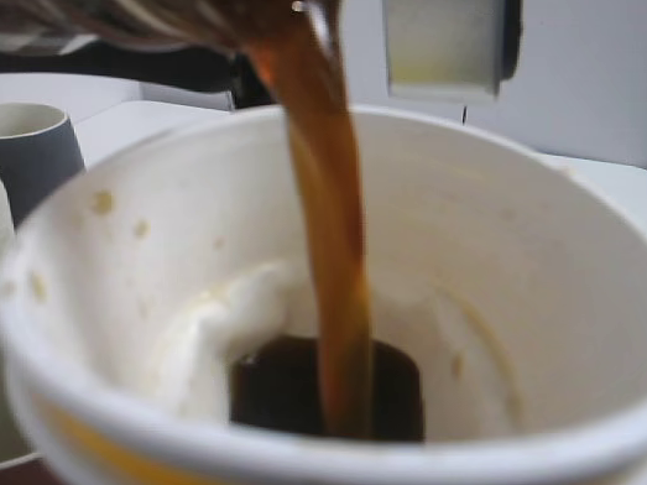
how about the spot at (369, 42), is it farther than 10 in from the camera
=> Yes.
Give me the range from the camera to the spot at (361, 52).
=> ~0.64 m.
